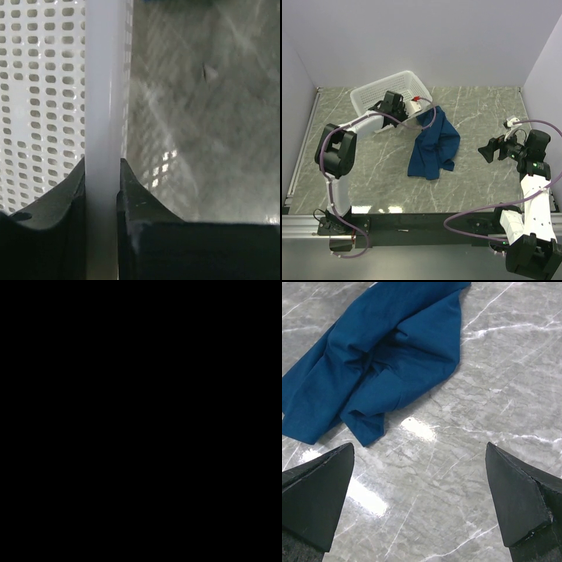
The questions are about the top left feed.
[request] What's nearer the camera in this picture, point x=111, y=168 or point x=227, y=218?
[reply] Point x=111, y=168.
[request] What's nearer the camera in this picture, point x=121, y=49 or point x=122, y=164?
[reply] Point x=121, y=49.
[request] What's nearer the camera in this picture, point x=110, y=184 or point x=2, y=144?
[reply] Point x=110, y=184.
